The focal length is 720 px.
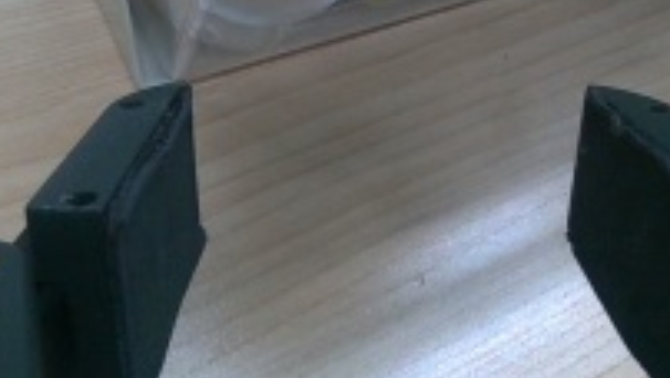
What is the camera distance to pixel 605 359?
0.170 m

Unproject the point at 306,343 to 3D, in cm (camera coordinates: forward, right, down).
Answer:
(16.4, -0.6, 3.5)

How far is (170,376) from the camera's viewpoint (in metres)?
0.157

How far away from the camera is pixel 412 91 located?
0.210 metres

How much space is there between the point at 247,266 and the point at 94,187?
0.099 m

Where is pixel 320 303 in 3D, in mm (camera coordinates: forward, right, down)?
(170, -4, 27)

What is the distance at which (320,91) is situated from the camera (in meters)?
0.206

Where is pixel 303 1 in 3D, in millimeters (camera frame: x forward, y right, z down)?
(165, -7, -44)

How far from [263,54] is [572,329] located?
0.109 meters

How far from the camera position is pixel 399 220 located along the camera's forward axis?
0.185 m

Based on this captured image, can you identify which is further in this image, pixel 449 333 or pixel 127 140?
pixel 449 333

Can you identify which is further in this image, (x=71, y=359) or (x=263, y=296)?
(x=263, y=296)

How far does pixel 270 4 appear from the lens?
0.536 ft

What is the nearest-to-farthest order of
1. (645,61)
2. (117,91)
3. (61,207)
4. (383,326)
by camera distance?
(61,207) → (383,326) → (117,91) → (645,61)

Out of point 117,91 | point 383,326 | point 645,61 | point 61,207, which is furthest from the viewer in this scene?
point 645,61

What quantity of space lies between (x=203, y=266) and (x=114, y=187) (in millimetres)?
98

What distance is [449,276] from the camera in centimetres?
17.7

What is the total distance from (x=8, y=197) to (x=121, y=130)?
0.344 feet

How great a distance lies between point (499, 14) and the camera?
9.16 inches

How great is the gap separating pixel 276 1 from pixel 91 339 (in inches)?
4.13

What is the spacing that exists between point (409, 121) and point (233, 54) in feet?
0.172

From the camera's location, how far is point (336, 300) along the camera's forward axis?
0.171 m
